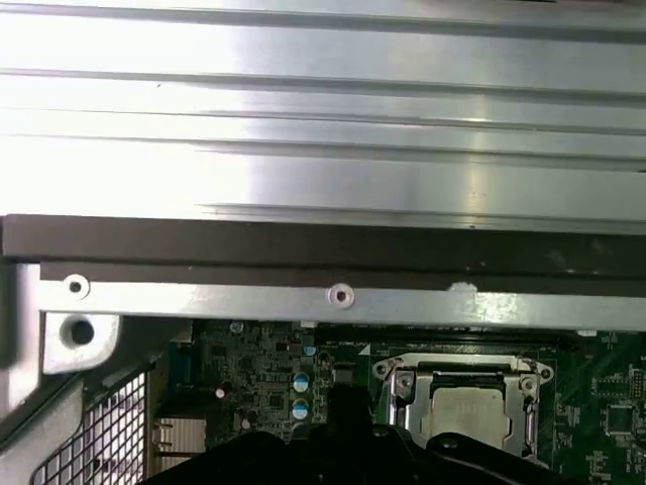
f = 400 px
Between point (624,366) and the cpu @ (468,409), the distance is 3.8 inches.
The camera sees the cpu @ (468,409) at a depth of 8.6 inches.
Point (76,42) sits 9.5 inches from the camera.
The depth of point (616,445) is 8.9 inches.
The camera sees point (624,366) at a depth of 8.9 inches.
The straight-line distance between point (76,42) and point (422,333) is 10.6 inches.
